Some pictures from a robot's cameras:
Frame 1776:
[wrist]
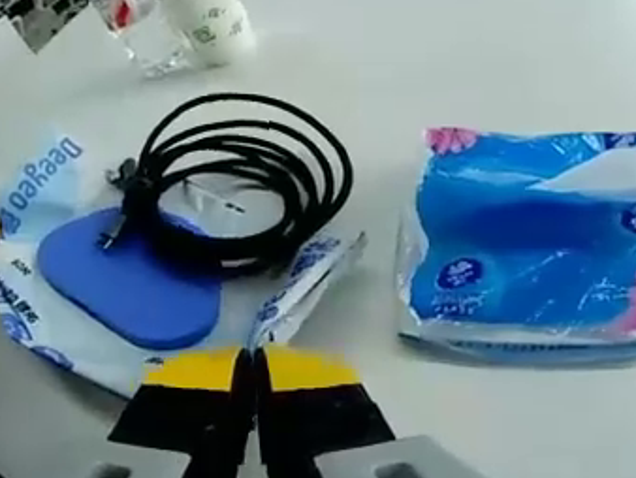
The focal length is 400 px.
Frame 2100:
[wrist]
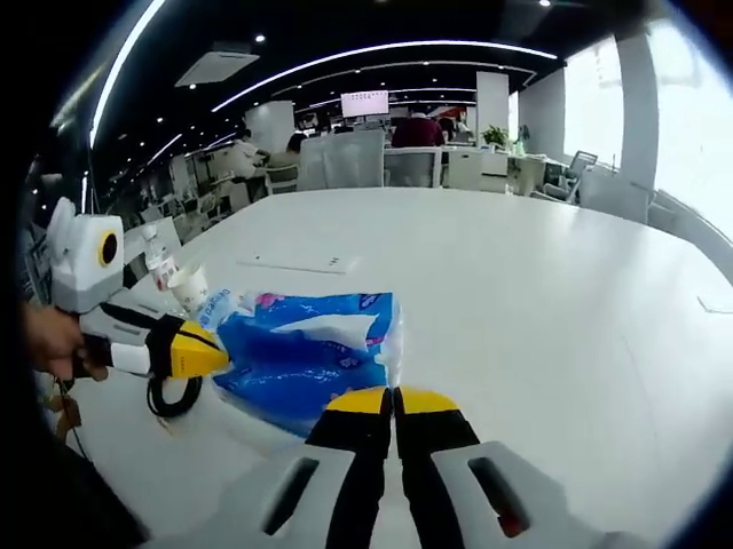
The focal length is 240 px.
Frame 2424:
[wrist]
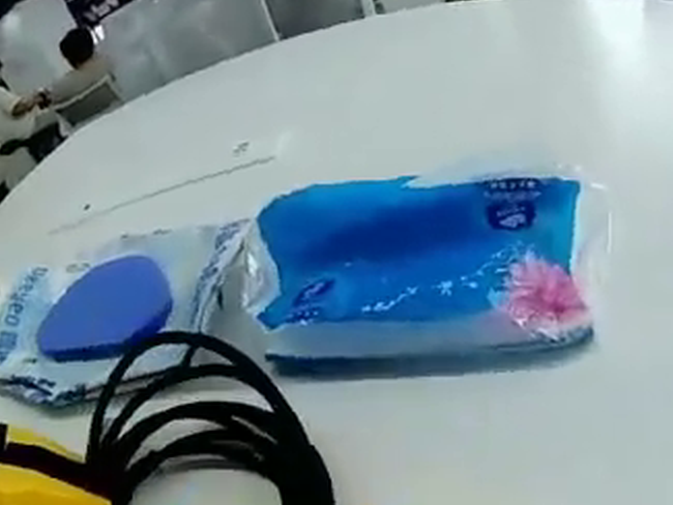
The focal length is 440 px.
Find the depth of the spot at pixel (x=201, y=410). 15.7 centimetres
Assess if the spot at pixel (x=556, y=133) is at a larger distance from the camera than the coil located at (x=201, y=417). yep
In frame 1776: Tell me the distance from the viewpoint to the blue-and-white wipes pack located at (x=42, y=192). 20.3 centimetres
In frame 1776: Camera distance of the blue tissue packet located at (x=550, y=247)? 14.6 centimetres
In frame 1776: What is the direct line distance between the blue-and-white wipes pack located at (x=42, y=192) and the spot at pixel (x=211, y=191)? 11.0 centimetres
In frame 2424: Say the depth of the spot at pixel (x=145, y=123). 68.5 centimetres
